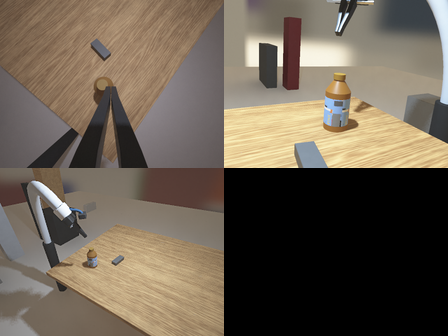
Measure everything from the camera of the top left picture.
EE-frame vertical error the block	up 43 millimeters
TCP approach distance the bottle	90 millimeters
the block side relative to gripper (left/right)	left
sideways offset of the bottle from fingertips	left 24 millimeters
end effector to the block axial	286 millimeters
